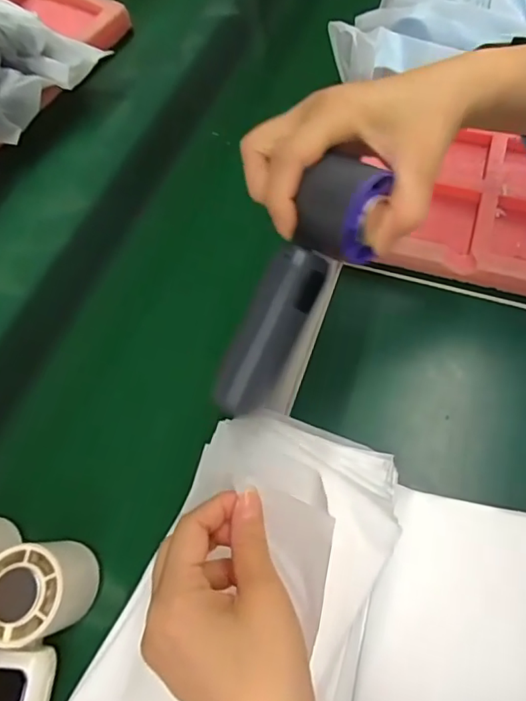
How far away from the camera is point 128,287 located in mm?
560

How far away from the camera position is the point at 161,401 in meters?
0.582

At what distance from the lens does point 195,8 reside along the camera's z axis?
908 millimetres

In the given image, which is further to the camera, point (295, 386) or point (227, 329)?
point (227, 329)

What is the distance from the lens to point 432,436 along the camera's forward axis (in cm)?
40.9

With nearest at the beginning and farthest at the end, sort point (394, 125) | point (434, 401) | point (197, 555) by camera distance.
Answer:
point (394, 125) → point (197, 555) → point (434, 401)

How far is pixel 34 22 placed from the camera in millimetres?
548

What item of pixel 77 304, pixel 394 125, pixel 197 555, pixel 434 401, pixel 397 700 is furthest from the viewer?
pixel 77 304

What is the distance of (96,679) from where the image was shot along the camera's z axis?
0.354 metres

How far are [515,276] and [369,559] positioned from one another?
0.834ft

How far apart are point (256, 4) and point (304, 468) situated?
108.3 centimetres

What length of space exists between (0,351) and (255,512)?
0.357m

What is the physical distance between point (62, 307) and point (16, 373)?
0.076 meters

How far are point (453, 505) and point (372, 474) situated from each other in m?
0.062

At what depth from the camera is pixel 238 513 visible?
1.010ft

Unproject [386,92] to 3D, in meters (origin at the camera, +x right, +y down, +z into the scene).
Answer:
(0.066, -0.138, 0.260)

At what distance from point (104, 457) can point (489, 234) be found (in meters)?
0.434

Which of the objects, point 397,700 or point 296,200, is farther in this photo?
point 397,700

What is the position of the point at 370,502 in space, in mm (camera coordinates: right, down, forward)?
(72, 96, 351)

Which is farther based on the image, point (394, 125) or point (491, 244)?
point (491, 244)

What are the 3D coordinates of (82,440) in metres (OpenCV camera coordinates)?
(-0.175, 0.084, 0.568)

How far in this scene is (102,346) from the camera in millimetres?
569

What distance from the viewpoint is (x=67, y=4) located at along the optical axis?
26.72 inches
